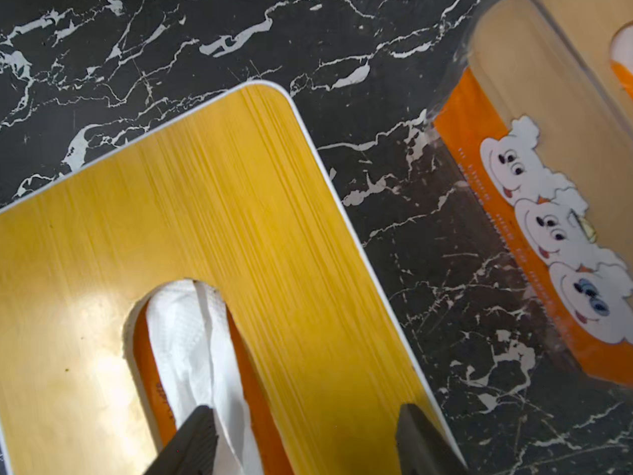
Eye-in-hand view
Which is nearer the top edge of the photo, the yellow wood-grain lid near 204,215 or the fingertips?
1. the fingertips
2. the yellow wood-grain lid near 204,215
2.
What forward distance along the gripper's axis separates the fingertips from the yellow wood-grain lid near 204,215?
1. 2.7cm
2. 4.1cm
2.
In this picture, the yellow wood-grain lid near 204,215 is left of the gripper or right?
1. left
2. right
1.
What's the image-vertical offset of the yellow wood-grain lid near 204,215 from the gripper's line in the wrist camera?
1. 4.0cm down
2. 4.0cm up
2.
